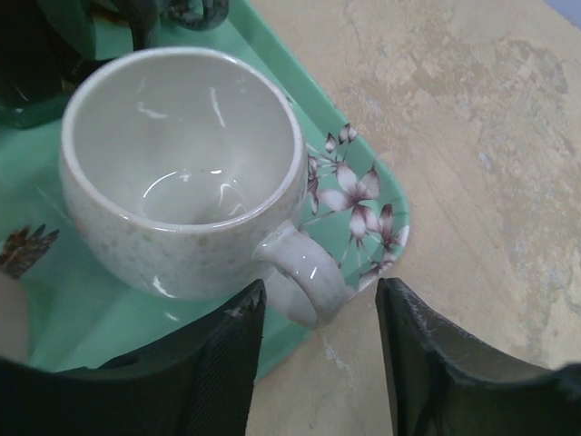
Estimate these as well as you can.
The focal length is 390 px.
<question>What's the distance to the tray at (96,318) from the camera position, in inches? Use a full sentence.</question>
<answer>The distance from the camera to the tray at (96,318) is 7.1 inches.</answer>
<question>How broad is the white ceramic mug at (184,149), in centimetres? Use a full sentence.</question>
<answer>From the image, the width of the white ceramic mug at (184,149) is estimated at 8.1 centimetres.</answer>
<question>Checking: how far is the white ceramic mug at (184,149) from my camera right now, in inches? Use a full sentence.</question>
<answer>The distance from the camera to the white ceramic mug at (184,149) is 7.3 inches.</answer>
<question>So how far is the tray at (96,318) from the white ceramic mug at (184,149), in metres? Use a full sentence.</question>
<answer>Taking depth into account, the tray at (96,318) and the white ceramic mug at (184,149) are 0.089 metres apart.</answer>
